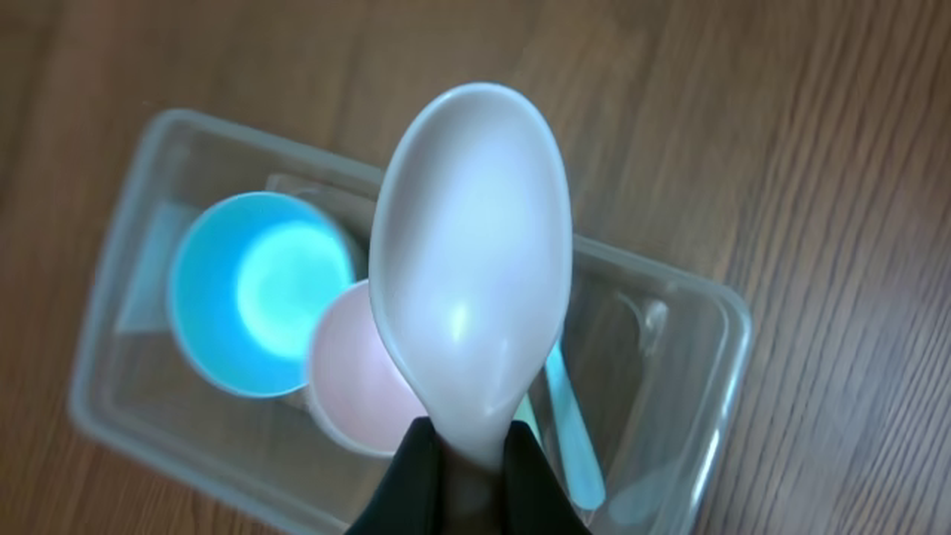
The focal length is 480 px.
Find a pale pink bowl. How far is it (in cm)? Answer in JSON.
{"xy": [364, 403], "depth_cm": 20.4}
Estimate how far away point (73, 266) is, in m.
0.385
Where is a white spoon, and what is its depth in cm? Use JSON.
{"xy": [470, 242], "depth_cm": 10.3}
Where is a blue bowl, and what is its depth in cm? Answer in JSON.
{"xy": [262, 266], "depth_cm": 33.4}
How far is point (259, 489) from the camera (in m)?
0.354
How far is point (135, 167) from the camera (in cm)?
37.3
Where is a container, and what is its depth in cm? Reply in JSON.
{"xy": [656, 342], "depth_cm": 30.4}
